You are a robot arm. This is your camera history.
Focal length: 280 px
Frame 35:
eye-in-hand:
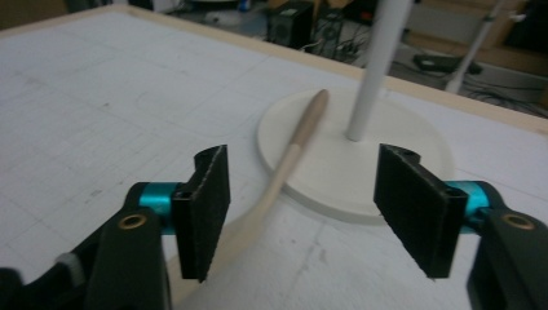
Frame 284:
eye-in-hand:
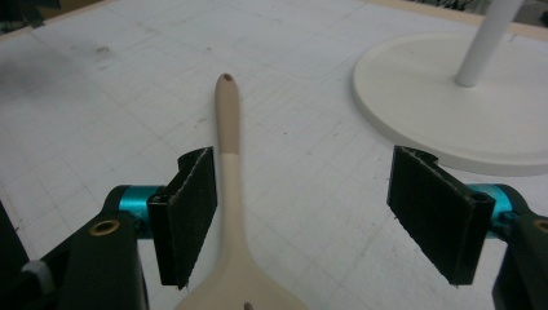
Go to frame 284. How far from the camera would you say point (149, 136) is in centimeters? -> 25.9 cm
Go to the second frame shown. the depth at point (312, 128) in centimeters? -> 24.9 cm
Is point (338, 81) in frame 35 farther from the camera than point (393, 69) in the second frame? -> yes
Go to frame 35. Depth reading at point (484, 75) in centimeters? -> 184.4 cm
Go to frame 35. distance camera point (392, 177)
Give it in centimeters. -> 9.3 cm
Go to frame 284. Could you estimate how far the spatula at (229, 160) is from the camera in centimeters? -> 22.8 cm
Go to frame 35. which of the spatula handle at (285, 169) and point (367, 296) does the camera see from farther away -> the spatula handle at (285, 169)
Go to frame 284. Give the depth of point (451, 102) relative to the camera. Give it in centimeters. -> 24.0 cm
